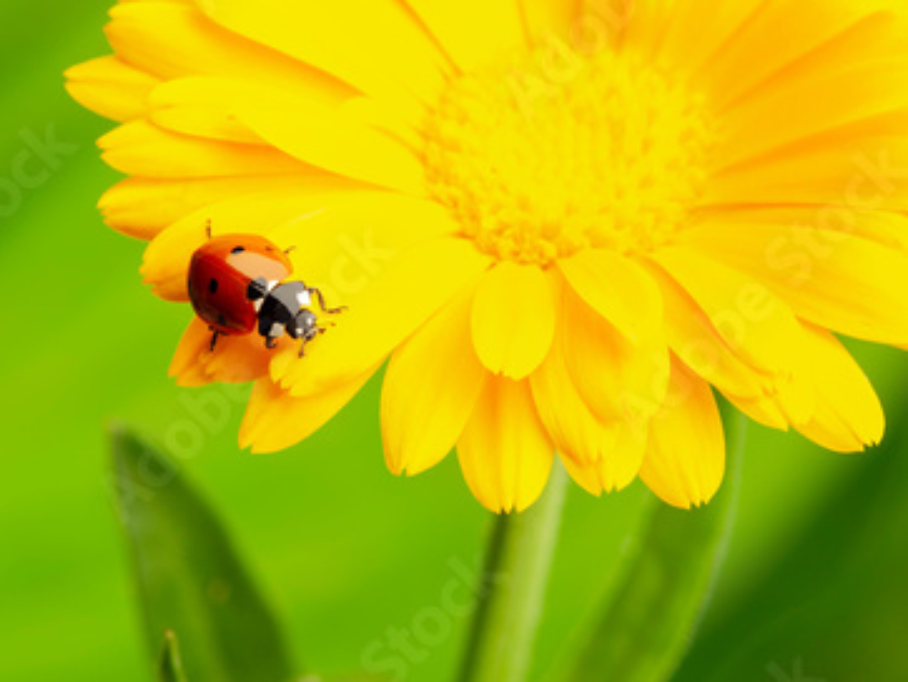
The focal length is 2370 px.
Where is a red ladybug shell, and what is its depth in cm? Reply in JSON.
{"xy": [234, 279], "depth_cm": 12.8}
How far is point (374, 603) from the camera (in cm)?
19.4
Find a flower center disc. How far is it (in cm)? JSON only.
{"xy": [568, 156], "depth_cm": 14.8}
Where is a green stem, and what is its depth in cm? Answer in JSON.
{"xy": [507, 620], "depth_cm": 15.3}
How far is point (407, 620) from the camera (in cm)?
19.3
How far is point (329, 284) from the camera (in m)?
0.136
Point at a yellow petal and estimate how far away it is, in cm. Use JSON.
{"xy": [304, 224], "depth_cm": 13.7}
